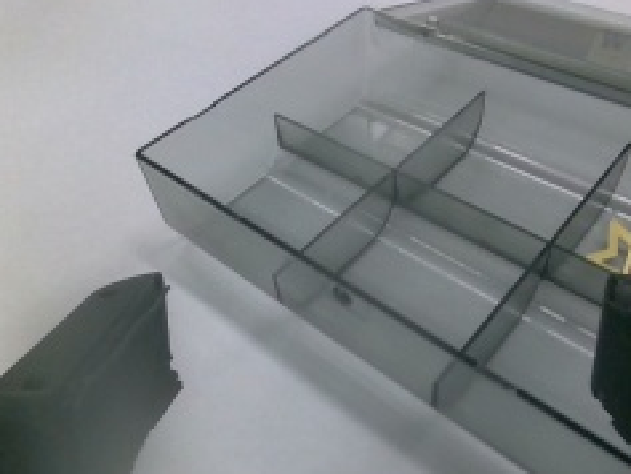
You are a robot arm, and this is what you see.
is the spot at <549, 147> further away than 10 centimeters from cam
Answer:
yes
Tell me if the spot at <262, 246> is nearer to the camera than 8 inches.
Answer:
yes
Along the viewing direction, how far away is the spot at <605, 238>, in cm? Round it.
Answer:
20 centimeters from the camera.
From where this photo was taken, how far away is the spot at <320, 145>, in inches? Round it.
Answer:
Maybe 9 inches.
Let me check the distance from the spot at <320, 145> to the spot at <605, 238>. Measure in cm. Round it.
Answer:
roughly 11 centimeters
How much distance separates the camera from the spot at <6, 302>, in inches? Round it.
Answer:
Somewhere near 8 inches.
